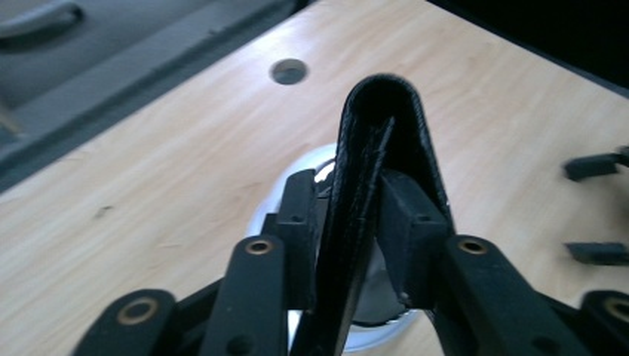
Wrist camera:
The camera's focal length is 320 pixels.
i need the depth for the spot at (85,95)
Use centimeters. Leave out the unit.
Answer: 120.6
The spot at (155,178): less than 54 centimeters from camera?
Answer: Yes
From where the camera stands, is the spot at (557,55) or the spot at (536,230) closer?
Answer: spot at (536,230)
